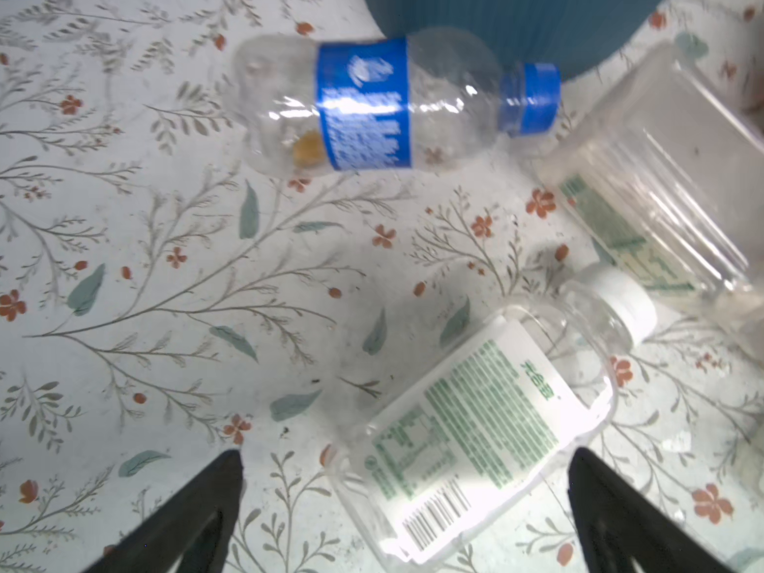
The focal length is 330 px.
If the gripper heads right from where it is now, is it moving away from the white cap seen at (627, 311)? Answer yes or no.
no
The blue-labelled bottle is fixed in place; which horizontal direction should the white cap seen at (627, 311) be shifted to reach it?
left
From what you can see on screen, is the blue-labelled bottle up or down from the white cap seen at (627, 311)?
up
